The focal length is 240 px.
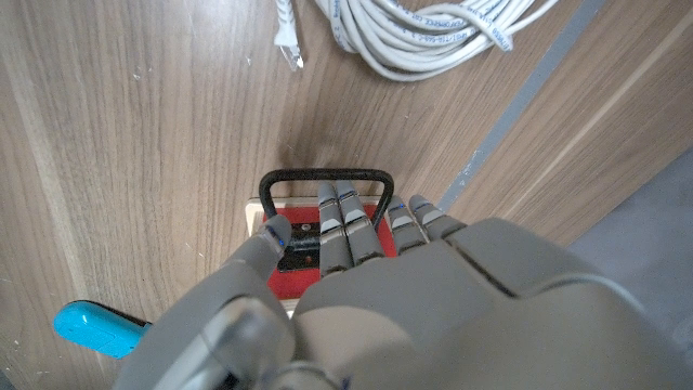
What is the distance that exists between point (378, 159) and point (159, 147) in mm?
179

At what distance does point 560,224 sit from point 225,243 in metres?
0.438

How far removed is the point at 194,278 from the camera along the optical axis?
27.6 centimetres

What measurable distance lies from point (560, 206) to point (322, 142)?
1.072 feet

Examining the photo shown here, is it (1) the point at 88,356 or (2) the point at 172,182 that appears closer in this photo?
(2) the point at 172,182

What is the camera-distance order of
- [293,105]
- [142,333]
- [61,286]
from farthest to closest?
[142,333] > [61,286] > [293,105]

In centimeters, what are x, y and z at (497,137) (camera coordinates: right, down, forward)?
(15.2, -5.8, 23.4)

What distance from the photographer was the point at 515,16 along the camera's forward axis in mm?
145

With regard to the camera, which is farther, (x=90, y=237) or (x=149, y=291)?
(x=149, y=291)

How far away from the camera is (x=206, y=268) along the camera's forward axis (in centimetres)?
26.9

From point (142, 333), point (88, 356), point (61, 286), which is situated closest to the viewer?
point (61, 286)

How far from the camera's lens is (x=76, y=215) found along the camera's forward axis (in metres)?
0.206

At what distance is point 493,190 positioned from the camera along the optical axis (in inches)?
10.87

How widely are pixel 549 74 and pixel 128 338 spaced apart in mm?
505

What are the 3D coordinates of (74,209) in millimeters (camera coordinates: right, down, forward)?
(-225, 6, 203)

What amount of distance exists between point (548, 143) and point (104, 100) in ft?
1.263

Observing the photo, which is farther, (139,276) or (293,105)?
(139,276)

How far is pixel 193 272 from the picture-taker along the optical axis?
27.0 centimetres

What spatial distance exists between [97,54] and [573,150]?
1.369 feet

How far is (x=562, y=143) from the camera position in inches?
9.99

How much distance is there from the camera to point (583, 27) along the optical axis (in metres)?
0.188

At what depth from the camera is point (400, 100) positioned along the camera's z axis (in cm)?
19.6

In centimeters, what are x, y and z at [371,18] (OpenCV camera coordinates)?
(1.8, -9.6, 13.8)
